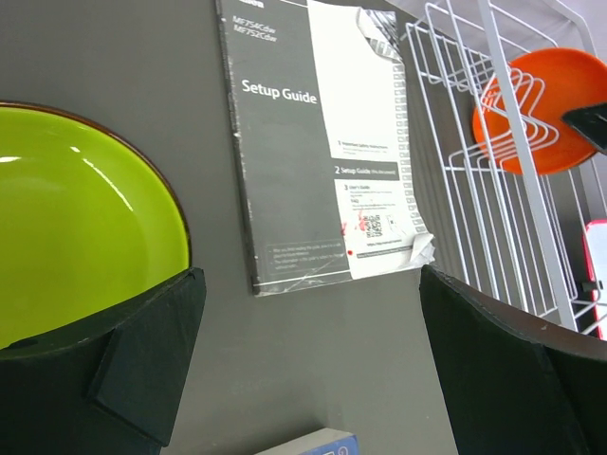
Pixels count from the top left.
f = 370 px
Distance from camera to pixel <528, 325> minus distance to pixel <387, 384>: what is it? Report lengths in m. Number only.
-0.236
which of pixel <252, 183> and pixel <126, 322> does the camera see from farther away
pixel <252, 183>
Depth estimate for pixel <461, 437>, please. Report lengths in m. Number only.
0.107
